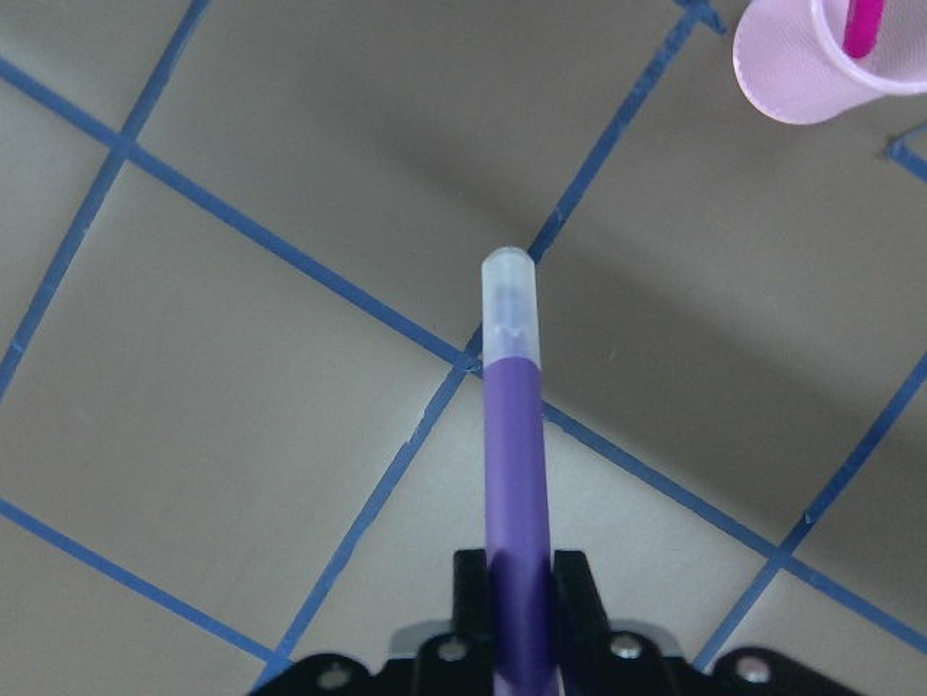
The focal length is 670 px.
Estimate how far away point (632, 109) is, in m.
0.369
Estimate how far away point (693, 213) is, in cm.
38.1
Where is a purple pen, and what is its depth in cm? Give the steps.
Location: (516, 482)
Opposite edges: (486, 473), (544, 471)
Size in the image = sqrt((544 - 486)**2 + (473 - 471)**2) = 58 px
Real size ~ 1.4 cm
Depth = focal length * real size / size in the image = 670 * 1.4 / 58 = 16.2 cm
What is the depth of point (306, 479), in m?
0.442
